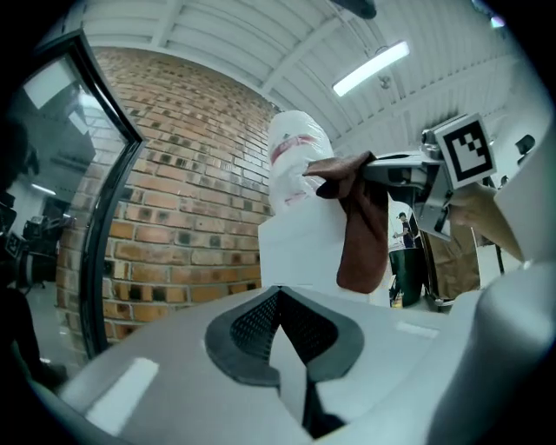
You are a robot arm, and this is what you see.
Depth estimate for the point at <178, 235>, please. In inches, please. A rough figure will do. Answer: 15 in.
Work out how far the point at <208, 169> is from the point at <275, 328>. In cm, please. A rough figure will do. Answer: 61 cm.
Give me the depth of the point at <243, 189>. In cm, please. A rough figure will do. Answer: 61 cm.
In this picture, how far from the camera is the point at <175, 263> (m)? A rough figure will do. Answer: 0.34 m.
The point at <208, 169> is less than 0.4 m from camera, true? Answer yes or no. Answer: No.
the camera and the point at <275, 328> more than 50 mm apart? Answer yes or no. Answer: Yes.
